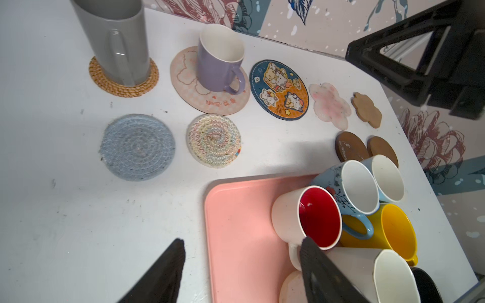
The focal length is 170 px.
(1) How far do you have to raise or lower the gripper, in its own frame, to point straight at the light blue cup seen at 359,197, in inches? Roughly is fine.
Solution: 5 down
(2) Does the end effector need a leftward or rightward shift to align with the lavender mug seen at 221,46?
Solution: left
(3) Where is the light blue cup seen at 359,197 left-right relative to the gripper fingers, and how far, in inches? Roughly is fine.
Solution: 8 right
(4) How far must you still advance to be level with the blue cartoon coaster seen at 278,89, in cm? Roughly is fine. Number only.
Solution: 41
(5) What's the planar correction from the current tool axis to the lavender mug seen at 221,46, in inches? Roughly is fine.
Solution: 2 left, then 4 up
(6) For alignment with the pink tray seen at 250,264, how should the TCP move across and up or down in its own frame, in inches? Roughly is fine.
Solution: 1 right, then 8 down
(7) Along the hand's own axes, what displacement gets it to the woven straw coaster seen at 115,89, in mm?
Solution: 219 left, then 40 up, then 245 forward
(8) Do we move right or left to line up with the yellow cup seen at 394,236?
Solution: right
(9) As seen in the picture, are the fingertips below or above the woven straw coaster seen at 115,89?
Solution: below
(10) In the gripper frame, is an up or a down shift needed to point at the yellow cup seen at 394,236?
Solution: down
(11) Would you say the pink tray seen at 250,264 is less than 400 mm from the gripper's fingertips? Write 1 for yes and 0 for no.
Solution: 1
